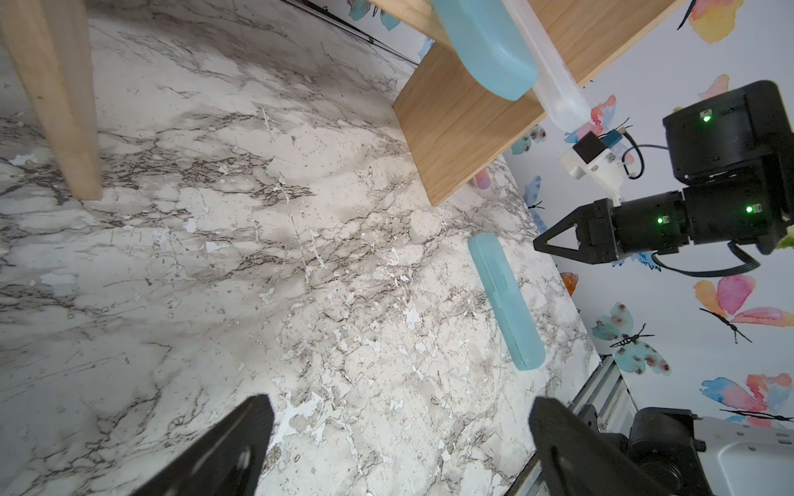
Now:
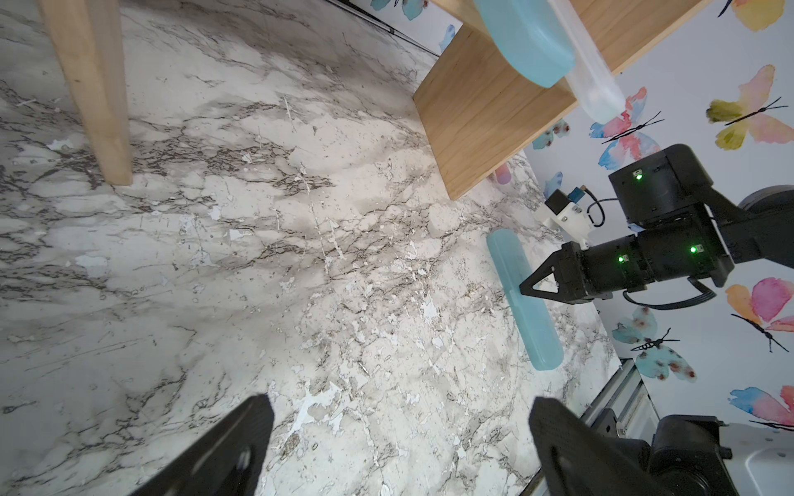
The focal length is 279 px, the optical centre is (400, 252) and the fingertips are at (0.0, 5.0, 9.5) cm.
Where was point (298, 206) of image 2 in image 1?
[277, 216]
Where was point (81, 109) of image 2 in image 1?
[44, 125]
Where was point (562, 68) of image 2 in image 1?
[527, 83]
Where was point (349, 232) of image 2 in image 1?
[330, 241]
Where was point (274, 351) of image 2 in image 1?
[253, 363]
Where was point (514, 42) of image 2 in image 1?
[478, 60]
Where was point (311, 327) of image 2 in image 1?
[292, 338]
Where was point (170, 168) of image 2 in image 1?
[142, 181]
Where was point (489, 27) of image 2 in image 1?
[455, 44]
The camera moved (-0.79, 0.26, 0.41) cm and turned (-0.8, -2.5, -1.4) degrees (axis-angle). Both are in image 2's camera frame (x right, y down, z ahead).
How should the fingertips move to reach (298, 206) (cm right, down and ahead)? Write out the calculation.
Same point in image 1: (277, 216)
Lens distortion: small
With the camera's turn undone = (277, 216) rotated by (0.8, 2.5, 1.4) degrees = (292, 210)
Shift in x = 292 - 298 = -6 px, too small to triangulate
Depth ≈ 29.2 cm
Right of the camera ≈ -10.7 cm
Down from the camera ≈ -4.5 cm
Offset = (right, down, depth) - fingertips = (-10.7, -4.5, 29.2) - (0.0, 5.0, 9.5) = (-10.7, -9.5, 19.7) cm
Between the fingers? no
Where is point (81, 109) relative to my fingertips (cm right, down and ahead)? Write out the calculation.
Same point in image 1: (44, 125)
Lens distortion: small, but non-square pixels can throw off triangulation
Depth ≈ 15.4 cm
Right of the camera ≈ -17.7 cm
Down from the camera ≈ -7.4 cm
Offset = (right, down, depth) - fingertips = (-17.7, -7.4, 15.4) - (0.0, 5.0, 9.5) = (-17.7, -12.4, 5.9) cm
Between the fingers? no
